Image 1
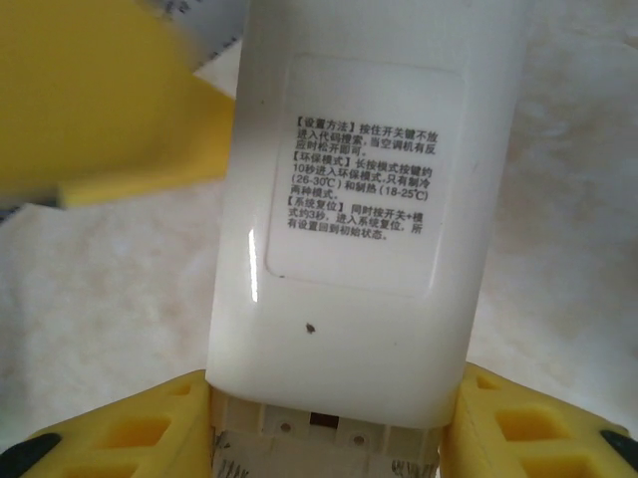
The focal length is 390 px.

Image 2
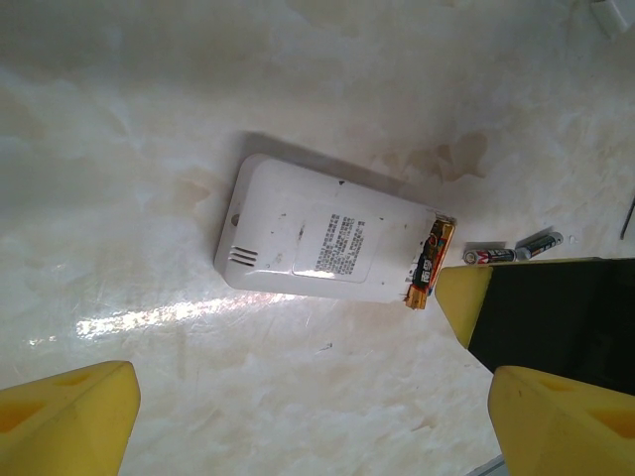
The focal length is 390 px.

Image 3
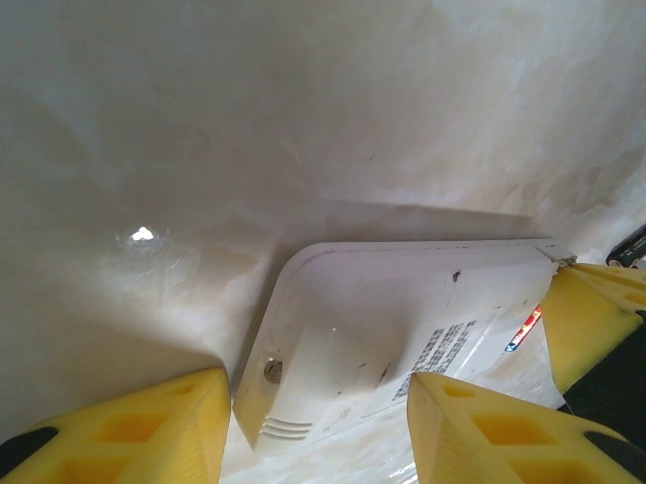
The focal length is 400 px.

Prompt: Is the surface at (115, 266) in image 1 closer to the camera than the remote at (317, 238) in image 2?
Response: No

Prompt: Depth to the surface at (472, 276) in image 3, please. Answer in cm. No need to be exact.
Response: Roughly 10 cm

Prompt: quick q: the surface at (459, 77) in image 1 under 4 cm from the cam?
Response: No

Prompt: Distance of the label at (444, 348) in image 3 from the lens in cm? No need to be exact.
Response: Roughly 10 cm

